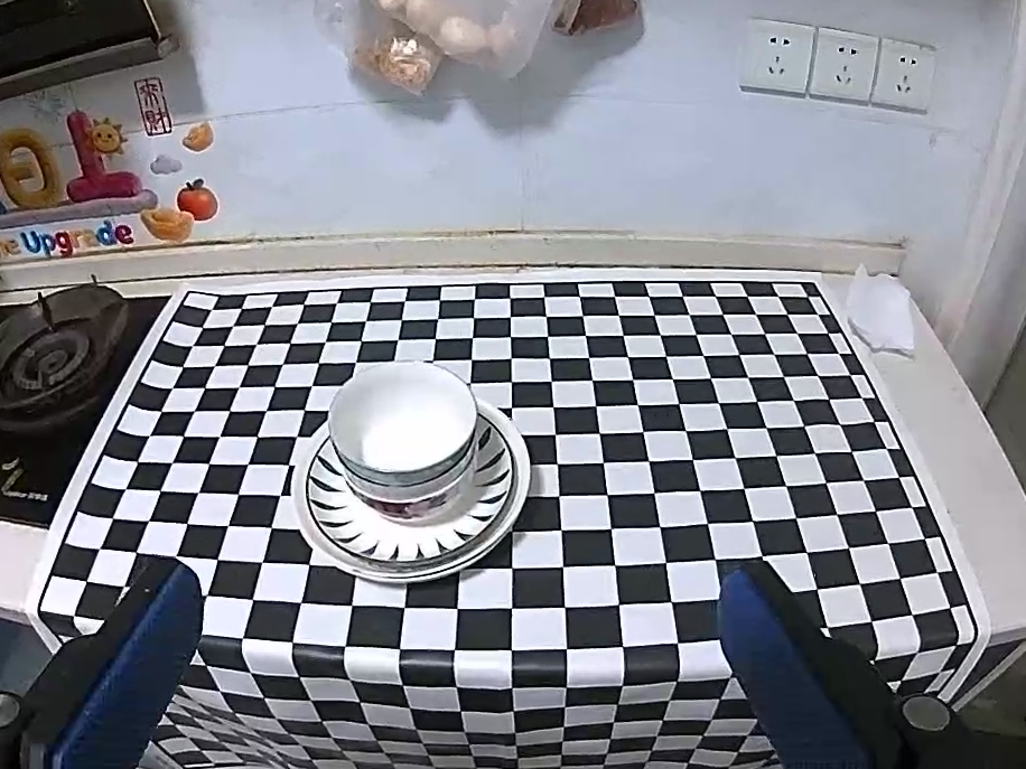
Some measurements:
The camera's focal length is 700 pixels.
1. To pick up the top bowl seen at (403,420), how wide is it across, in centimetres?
10.8 centimetres
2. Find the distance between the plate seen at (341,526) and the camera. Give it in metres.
0.553 metres
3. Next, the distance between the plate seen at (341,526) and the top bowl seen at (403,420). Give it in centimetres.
11.0 centimetres
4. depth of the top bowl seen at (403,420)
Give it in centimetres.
52.1 centimetres
